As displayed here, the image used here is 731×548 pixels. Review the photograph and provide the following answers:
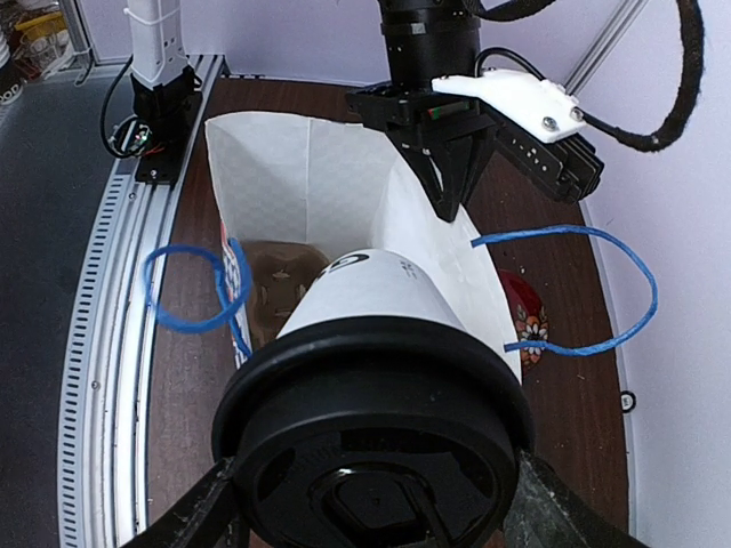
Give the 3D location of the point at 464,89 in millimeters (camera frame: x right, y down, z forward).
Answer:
(48, -94, 183)

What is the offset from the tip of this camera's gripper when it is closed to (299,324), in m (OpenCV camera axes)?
(-0.021, -0.040, 0.012)

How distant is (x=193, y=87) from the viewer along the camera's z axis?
0.47 meters

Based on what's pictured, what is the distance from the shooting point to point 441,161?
0.22 m

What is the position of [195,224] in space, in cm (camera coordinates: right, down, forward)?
(-24.3, -6.5, 49.9)

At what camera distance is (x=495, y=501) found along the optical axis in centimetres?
8.1

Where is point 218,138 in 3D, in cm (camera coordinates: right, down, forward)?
(-11.2, -9.7, 25.8)

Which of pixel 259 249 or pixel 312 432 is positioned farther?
pixel 259 249

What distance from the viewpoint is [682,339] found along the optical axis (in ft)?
1.50

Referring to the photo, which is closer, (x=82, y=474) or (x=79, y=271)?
(x=82, y=474)

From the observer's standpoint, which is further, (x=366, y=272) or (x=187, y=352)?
(x=187, y=352)

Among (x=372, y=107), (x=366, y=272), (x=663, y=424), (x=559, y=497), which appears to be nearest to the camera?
(x=559, y=497)

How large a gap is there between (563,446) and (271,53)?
2.766 ft

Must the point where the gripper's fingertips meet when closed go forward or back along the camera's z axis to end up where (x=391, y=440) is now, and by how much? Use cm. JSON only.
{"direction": "back", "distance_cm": 1.9}

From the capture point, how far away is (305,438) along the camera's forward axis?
7.1cm

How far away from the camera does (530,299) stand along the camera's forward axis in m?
0.54

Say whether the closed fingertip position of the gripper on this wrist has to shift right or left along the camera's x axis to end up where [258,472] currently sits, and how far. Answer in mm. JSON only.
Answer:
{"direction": "left", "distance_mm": 26}

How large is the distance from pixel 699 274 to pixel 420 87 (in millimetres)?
530

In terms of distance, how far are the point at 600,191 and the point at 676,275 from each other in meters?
0.24

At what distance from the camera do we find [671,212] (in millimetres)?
491

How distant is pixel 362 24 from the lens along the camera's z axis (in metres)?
0.60

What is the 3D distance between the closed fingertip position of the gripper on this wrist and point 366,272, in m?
0.07

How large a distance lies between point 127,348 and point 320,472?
45.2 centimetres

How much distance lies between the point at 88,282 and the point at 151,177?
0.587 ft

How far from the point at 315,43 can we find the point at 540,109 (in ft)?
2.03

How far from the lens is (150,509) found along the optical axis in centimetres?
34.6

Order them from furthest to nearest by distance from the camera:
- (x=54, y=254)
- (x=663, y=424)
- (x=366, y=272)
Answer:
(x=663, y=424), (x=54, y=254), (x=366, y=272)
